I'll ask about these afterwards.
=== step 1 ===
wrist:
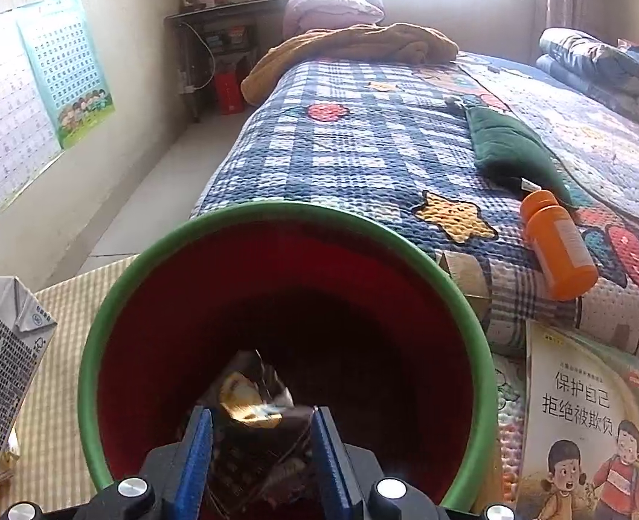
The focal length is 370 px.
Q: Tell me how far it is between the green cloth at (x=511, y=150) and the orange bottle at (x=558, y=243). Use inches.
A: 8.9
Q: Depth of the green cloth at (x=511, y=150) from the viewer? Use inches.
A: 19.5
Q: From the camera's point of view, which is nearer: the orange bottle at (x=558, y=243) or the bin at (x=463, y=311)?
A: bin
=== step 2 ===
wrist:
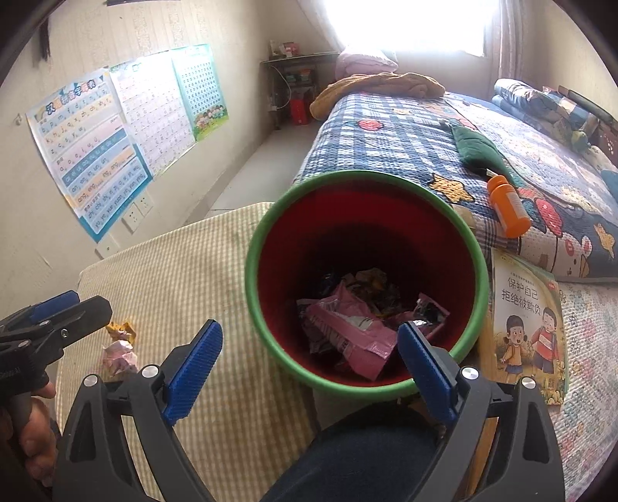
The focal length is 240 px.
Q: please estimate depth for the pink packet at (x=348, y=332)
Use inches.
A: 9.5
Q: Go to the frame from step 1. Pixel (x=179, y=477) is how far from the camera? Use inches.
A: 2.9
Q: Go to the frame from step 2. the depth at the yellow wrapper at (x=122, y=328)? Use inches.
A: 11.5
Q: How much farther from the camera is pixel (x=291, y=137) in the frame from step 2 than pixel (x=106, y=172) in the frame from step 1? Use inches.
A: 22.3
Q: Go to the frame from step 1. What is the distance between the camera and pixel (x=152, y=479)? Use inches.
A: 2.8
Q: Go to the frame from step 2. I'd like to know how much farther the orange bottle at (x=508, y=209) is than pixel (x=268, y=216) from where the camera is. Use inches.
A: 1.6
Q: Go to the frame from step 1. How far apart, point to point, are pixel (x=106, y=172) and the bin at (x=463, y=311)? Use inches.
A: 59.5
